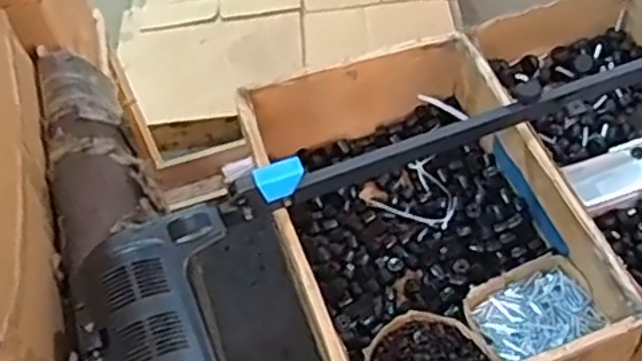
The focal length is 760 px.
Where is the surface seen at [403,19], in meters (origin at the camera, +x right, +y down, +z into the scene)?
(0.256, -0.485, 2.310)

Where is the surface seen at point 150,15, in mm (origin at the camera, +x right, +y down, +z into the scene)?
(-512, -505, 2467)

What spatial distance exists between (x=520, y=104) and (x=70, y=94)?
1.985 feet

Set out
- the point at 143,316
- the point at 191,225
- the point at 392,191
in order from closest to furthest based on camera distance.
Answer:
the point at 143,316
the point at 191,225
the point at 392,191

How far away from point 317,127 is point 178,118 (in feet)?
4.036

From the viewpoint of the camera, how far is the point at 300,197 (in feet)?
3.652

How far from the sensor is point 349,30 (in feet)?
7.523

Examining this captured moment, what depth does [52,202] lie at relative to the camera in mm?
987

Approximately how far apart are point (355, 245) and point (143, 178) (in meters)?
0.296

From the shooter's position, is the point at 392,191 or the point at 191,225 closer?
the point at 191,225

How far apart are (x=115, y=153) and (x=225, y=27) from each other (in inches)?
51.40

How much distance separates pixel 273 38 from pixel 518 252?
54.35 inches

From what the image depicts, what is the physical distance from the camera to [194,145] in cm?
223.1

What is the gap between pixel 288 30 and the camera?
2265mm

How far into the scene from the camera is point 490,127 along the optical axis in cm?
99.8

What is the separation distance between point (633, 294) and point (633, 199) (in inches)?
10.22

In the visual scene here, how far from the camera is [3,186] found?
813 mm

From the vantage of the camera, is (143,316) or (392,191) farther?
(392,191)

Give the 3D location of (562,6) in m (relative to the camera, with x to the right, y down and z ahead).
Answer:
(0.402, -0.289, 1.231)

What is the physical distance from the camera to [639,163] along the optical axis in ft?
3.582

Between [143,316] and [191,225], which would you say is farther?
[191,225]

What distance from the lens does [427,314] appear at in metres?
0.931

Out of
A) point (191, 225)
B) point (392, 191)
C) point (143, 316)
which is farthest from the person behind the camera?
point (392, 191)
